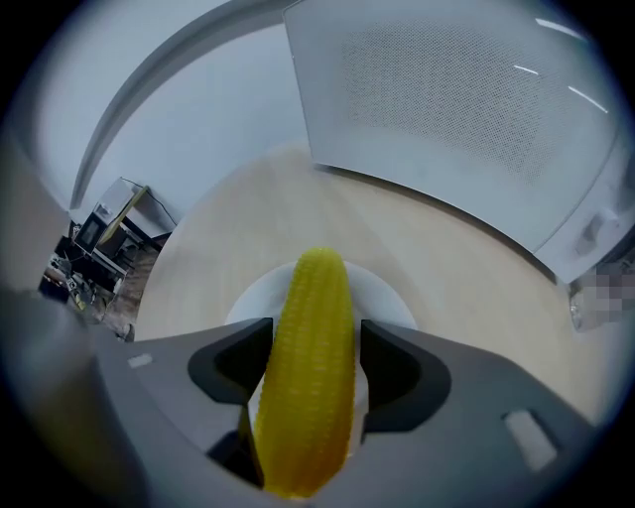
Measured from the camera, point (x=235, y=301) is 13.6 centimetres away.
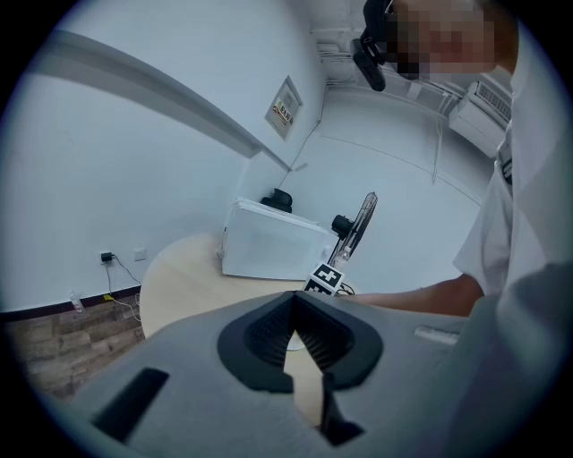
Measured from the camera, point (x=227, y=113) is 70.7 centimetres away.
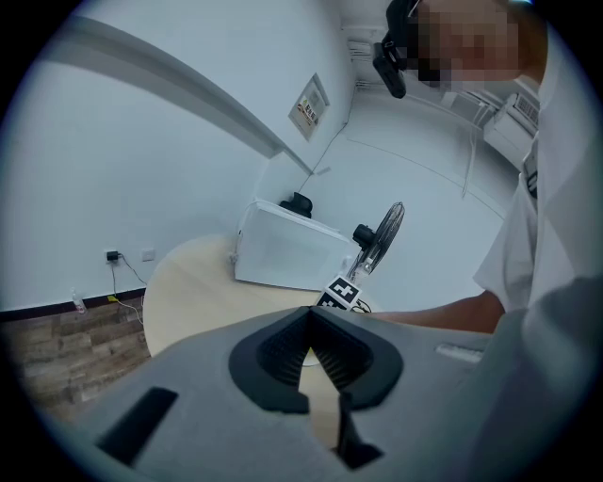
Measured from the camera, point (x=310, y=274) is 53.4 centimetres away.
